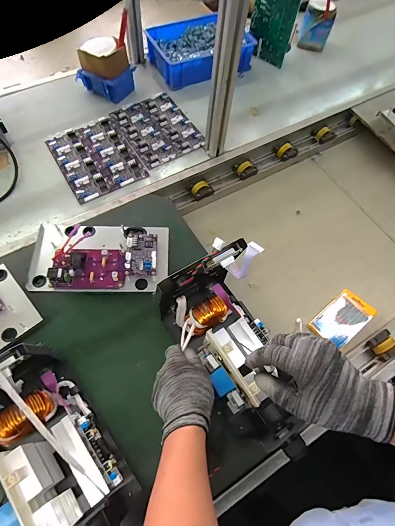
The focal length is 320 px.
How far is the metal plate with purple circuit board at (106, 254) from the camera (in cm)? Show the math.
Edge pixels: (32, 257), (168, 261)
Real span ≈ 27.1 cm
Apparent span = √((168 − 32)² + (261 − 257)²) = 136 px
Distance from the camera = focal length × real span ÷ apparent span = 320 × 27.1 ÷ 136 = 63.8 cm
